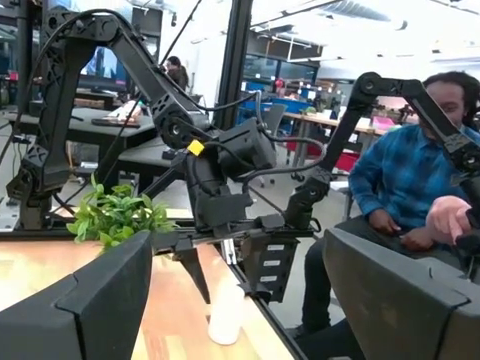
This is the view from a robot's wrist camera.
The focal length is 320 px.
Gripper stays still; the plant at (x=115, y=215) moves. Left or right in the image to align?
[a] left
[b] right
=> b
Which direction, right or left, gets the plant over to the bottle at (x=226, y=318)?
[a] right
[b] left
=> a
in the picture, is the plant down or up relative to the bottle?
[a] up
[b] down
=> a
